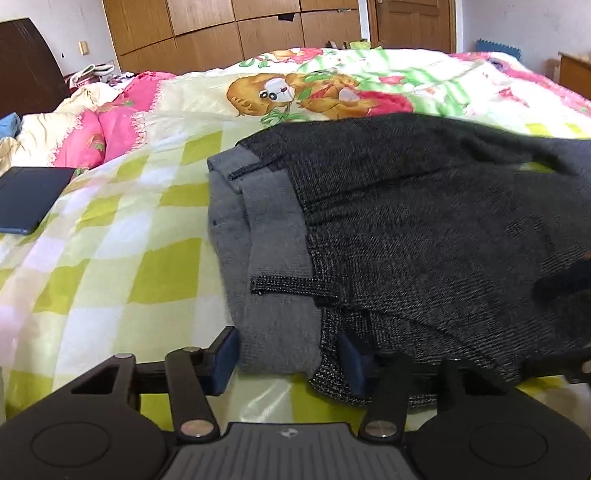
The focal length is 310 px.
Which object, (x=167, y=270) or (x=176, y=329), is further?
(x=167, y=270)

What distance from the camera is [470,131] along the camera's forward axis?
1.016ft

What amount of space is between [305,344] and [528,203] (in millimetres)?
228

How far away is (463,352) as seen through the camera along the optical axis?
143 mm

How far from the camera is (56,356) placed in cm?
16.2

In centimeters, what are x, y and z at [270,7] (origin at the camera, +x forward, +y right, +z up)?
(159.6, -14.6, 148.8)

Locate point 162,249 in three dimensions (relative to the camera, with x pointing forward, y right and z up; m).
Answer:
(0.237, -0.107, -0.006)

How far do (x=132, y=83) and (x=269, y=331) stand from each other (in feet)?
3.601

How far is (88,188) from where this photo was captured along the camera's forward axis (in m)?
0.359

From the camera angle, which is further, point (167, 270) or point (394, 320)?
point (167, 270)

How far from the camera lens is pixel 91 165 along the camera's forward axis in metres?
0.470

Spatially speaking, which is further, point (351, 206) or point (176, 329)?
point (351, 206)

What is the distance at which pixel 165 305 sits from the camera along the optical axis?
19.3 cm

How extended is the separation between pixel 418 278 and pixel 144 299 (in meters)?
0.183

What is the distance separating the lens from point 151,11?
1.464 meters

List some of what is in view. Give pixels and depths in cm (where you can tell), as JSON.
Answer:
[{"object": "flat case", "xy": [13, 199]}, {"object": "bed", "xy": [97, 265], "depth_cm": 22.9}, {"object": "pants", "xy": [432, 222], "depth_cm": 21.4}, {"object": "wardrobe", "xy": [223, 9], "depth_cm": 156.0}]

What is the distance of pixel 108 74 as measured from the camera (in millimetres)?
1121

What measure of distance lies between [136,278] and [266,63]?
2.649 ft
